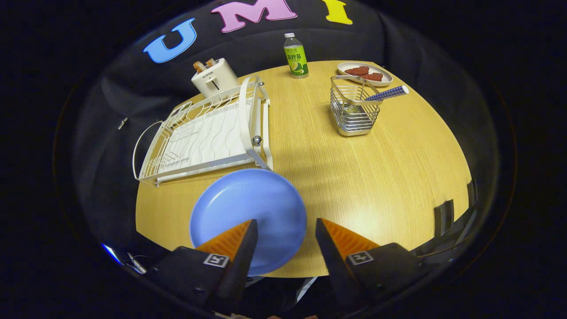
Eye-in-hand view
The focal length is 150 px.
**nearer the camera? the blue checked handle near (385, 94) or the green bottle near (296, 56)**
the blue checked handle

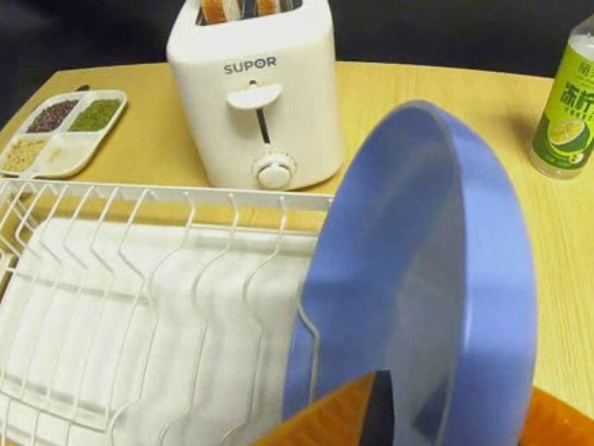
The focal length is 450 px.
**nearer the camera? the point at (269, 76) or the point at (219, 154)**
the point at (269, 76)

